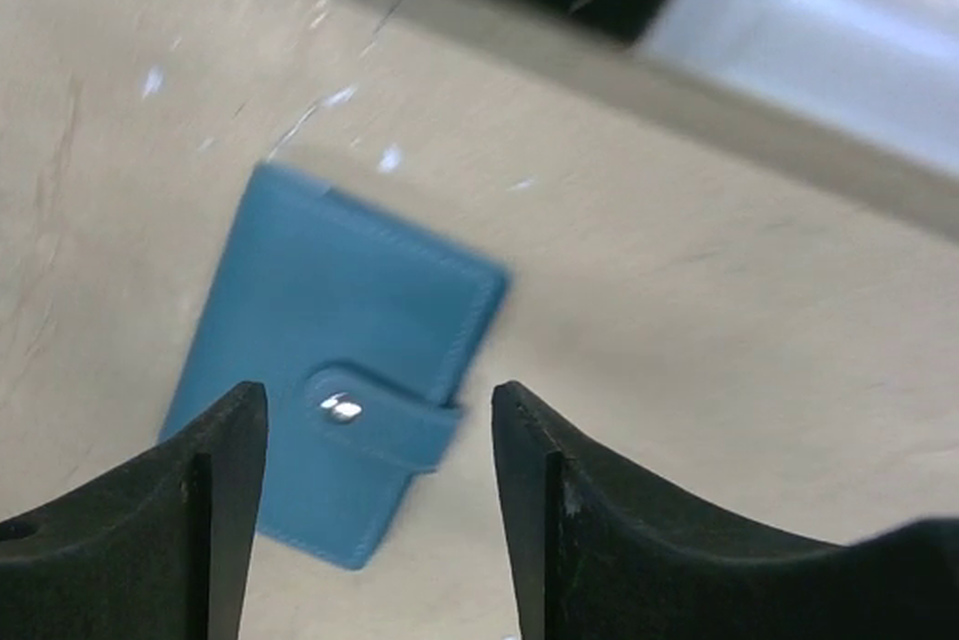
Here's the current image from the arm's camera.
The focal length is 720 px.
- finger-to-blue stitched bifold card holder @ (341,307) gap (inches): 2.0
